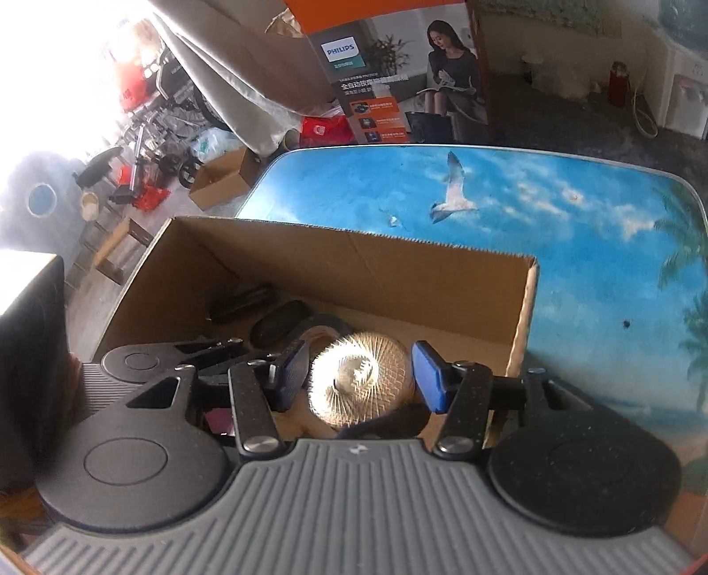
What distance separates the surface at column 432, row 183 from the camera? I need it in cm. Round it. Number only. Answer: 36
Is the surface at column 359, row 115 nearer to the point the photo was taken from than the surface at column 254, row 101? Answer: Yes.
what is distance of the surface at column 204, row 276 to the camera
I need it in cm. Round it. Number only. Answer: 34
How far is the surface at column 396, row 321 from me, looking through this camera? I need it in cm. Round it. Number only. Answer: 28
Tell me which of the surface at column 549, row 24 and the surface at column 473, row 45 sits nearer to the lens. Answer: surface at column 473, row 45
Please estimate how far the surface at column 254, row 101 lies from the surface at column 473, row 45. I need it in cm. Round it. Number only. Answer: 89
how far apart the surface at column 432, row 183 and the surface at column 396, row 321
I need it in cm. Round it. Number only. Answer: 17
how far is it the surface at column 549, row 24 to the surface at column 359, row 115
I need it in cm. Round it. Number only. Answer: 93
